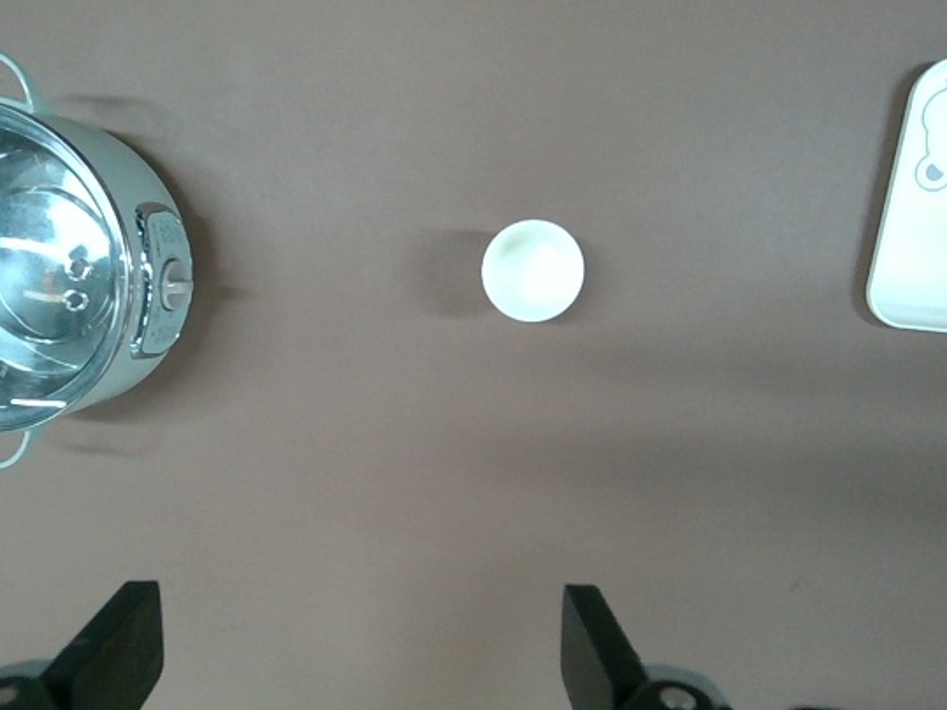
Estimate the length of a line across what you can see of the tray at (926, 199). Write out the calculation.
Actual size ≈ 20.2 cm
Opposite edges: (912, 85), (912, 329)
Apparent size = 329 − 85 = 244 px
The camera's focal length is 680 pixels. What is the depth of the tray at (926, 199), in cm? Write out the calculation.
Depth = focal length × actual size ÷ apparent size = 680 × 20.2 ÷ 244 = 56.3 cm
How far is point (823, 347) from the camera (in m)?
0.598
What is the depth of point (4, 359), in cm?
55.2
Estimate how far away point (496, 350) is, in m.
0.614
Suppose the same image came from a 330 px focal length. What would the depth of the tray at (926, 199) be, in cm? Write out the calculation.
Depth = focal length × actual size ÷ apparent size = 330 × 20.2 ÷ 244 = 27.3 cm
